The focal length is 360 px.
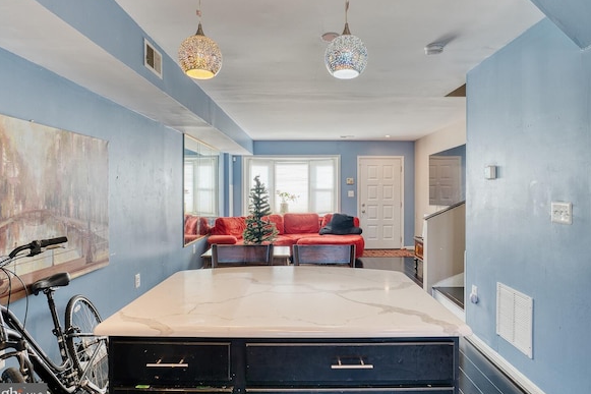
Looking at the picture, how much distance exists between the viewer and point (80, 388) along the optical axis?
6.86 ft

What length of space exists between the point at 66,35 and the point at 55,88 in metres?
0.74

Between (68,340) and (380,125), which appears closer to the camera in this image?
(68,340)

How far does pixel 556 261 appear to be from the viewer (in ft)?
6.69

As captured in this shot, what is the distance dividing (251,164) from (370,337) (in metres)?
7.26

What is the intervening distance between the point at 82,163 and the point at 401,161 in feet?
22.0

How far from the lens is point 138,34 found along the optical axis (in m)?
2.28

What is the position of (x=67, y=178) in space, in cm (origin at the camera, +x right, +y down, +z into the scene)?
(-150, -12, 239)

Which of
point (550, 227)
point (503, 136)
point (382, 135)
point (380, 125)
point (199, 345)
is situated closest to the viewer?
point (199, 345)

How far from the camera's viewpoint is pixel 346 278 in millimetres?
1670

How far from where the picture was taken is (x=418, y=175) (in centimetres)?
777

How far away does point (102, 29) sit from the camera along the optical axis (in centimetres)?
185

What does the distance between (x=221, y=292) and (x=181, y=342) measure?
0.33 m

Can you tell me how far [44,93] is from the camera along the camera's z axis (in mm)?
2180

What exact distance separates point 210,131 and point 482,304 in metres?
3.55

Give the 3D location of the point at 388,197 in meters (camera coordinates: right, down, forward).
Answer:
(2.09, 0.00, 8.03)

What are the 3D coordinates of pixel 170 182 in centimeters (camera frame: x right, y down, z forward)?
(-147, -17, 425)

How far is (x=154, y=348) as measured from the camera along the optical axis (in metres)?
1.14

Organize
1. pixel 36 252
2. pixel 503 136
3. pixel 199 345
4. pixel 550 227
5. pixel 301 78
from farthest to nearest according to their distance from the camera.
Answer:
1. pixel 301 78
2. pixel 503 136
3. pixel 550 227
4. pixel 36 252
5. pixel 199 345

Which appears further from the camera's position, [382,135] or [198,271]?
[382,135]

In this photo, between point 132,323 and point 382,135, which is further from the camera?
point 382,135

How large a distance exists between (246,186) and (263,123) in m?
2.52

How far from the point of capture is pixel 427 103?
4.43 m
